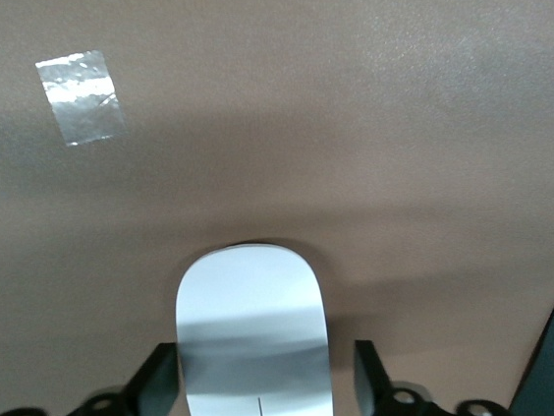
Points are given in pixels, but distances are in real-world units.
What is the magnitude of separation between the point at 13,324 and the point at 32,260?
0.032 metres

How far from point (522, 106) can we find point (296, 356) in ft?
0.432

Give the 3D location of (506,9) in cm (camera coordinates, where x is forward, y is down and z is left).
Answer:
(13.4, -7.2, -8.3)

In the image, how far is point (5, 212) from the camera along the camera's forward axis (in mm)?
151

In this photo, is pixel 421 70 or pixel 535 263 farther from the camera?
pixel 535 263

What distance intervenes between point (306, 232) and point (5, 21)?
13.0 centimetres

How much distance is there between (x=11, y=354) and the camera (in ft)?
0.551

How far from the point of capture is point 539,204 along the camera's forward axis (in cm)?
15.4

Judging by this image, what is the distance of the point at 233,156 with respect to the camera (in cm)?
14.7

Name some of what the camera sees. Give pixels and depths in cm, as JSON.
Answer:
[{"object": "mouse", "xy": [252, 305], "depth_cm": 14.6}]

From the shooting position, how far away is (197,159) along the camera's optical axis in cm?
14.7

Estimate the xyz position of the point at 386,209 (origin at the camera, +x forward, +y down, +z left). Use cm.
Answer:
(15.3, 0.1, -4.5)

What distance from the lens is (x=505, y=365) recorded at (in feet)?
0.575

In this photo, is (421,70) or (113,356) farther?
(113,356)

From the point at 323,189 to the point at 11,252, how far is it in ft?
0.419

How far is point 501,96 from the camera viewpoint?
0.467 feet

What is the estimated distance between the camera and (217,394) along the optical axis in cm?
15.2
